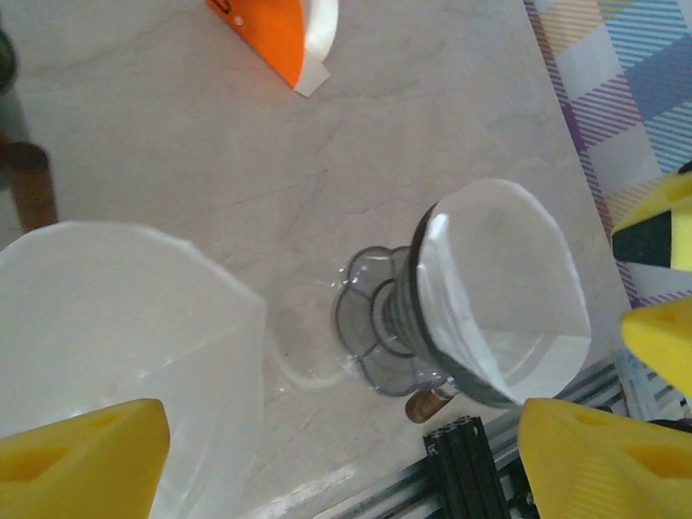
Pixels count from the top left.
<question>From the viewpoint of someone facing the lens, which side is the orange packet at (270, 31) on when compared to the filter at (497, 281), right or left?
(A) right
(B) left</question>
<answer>(A)</answer>
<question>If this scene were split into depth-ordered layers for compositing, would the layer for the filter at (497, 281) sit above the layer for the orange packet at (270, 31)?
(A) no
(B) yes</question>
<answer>(B)</answer>
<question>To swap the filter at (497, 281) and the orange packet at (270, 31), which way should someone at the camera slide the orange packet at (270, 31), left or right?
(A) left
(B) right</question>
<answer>(B)</answer>
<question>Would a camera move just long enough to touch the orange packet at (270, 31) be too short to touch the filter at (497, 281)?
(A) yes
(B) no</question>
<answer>(B)</answer>
